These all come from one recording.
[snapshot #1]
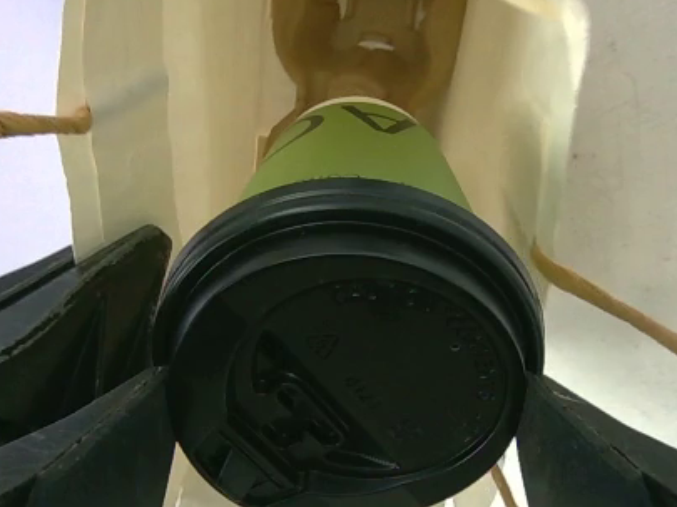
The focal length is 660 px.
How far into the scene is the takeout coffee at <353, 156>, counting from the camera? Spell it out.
One hundred sixty-two millimetres.
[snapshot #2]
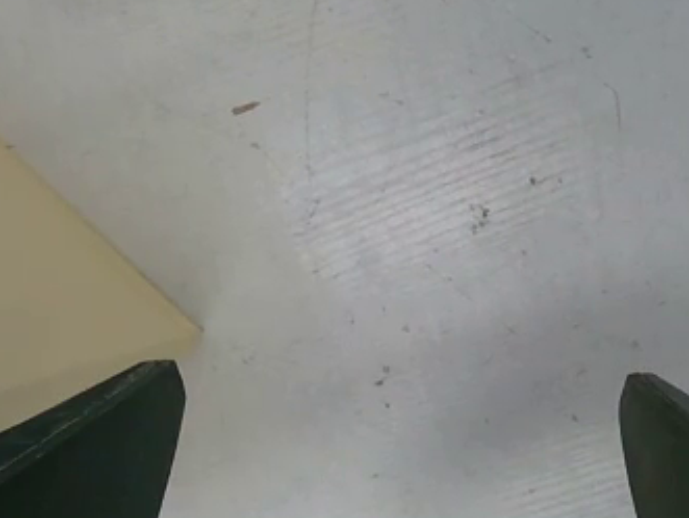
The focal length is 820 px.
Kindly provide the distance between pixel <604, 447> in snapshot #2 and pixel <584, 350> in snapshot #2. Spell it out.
Forty-two millimetres.
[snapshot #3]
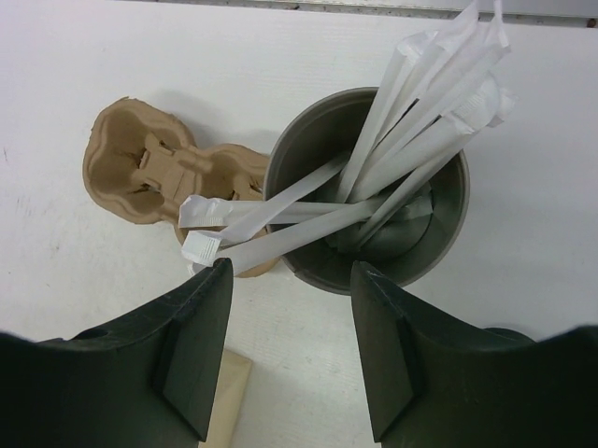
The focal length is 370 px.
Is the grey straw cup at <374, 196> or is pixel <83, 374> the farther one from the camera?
The grey straw cup at <374, 196>.
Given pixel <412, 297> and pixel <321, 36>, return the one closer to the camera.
Pixel <412, 297>.
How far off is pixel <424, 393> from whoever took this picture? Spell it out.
Sixty-six millimetres.
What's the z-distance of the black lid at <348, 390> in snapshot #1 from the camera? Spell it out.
One hundred thirty-seven millimetres.
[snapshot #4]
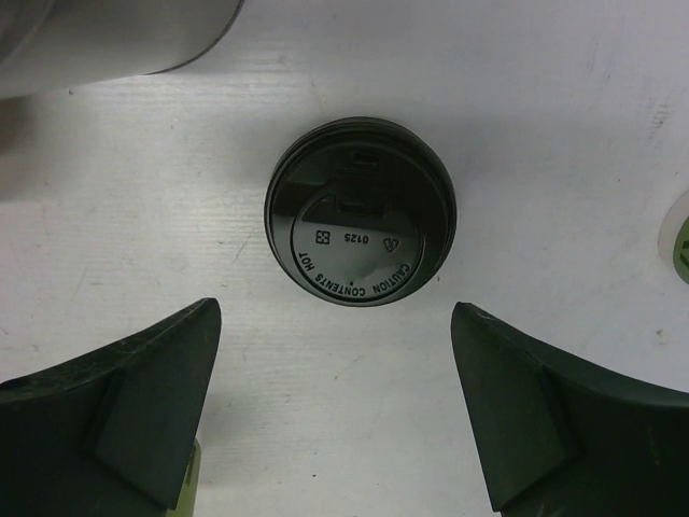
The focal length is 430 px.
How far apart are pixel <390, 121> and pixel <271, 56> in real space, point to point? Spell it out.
Sixty millimetres.
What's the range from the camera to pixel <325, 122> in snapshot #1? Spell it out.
One hundred ninety-nine millimetres.
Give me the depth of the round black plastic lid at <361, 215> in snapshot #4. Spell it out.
One hundred eighty-three millimetres.
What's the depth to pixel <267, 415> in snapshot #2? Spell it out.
Three hundred sixty-two millimetres.
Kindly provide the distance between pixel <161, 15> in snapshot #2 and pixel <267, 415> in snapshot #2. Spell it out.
One hundred eighty-one millimetres.
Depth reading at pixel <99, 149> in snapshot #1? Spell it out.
One hundred ninety-four millimetres.
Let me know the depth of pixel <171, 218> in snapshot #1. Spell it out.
Two hundred forty-four millimetres.
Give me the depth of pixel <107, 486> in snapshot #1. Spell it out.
One hundred three millimetres.
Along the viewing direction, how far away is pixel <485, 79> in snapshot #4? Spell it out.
One hundred ninety-two millimetres.
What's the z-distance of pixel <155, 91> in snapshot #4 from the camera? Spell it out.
One hundred eighty-five millimetres.
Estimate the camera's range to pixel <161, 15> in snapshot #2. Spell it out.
Three hundred seventy-one millimetres.
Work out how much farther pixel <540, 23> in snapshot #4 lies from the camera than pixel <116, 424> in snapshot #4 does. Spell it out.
One hundred three millimetres.
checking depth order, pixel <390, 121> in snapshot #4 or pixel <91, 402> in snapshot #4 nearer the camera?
Pixel <91, 402> in snapshot #4.
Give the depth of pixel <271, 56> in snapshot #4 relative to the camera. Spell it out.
One hundred eighty-two millimetres.
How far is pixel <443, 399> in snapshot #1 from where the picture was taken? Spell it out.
One hundred thirty-seven millimetres.
